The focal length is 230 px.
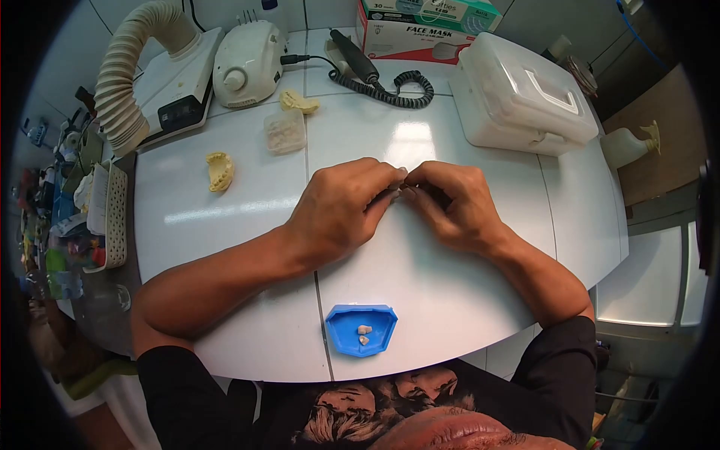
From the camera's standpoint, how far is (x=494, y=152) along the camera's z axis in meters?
0.321

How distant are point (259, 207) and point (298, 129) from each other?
116 millimetres

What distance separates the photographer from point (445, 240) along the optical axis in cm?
23.7

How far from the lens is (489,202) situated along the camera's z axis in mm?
221

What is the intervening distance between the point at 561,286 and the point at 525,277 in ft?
0.240

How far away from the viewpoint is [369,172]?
0.669ft

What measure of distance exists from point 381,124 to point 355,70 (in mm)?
89

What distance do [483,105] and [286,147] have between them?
264mm

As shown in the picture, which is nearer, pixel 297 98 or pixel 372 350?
pixel 372 350

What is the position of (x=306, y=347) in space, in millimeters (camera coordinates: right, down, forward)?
(-71, 163, 251)

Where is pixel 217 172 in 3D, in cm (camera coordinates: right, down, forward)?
(-19.4, -6.1, 26.1)

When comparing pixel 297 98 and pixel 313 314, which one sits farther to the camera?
pixel 297 98

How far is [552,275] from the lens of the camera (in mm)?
226

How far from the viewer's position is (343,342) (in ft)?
0.823

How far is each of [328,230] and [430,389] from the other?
302 millimetres

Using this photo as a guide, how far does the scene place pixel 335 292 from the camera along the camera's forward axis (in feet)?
0.873

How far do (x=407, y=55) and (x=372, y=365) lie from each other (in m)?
0.480

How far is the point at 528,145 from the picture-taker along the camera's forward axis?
0.282 m

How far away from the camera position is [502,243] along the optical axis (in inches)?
9.01

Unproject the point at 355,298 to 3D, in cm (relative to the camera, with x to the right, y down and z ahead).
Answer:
(-0.8, 9.7, 26.6)
